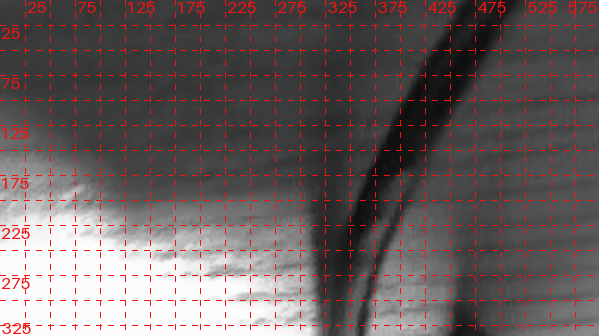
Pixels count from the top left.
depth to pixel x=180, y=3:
73 mm
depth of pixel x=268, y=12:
76 mm
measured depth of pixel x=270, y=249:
88 mm
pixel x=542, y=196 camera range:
92 mm
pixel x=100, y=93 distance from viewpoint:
75 mm
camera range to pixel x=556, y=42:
84 mm
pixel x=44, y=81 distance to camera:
73 mm
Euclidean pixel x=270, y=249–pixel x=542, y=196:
31 mm
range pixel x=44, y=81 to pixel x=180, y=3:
16 mm
